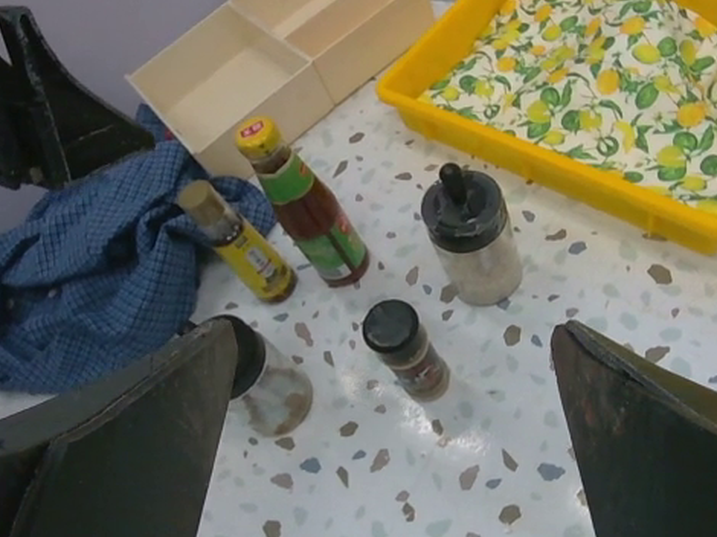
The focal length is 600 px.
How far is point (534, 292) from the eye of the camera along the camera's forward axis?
19.88 inches

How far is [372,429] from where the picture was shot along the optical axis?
1.616 ft

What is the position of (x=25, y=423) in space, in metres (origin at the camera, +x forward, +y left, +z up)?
(0.087, 0.047, -0.022)

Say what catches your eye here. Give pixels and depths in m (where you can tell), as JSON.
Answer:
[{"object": "clear knob-capped bottle", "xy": [472, 235]}, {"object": "small tan-capped bottle", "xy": [240, 246], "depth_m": 0.524}]

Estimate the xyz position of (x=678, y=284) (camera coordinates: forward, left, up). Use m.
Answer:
(0.464, -0.256, -0.013)

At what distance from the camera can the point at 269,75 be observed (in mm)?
794

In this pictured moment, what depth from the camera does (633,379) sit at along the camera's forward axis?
0.325 feet

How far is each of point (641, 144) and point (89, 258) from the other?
536 mm

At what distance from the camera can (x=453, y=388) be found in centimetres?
48.6

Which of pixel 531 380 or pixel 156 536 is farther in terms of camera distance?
pixel 531 380

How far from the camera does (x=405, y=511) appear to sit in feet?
1.474

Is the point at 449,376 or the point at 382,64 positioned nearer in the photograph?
the point at 449,376

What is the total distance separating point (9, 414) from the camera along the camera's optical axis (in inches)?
25.36

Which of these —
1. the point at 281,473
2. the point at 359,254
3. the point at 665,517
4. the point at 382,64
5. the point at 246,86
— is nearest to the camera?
the point at 665,517

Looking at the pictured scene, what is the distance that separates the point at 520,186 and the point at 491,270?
0.134 m

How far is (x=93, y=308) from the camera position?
1.969 feet

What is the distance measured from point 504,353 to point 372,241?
0.586 ft

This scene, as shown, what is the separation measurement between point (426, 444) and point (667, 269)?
0.242 metres
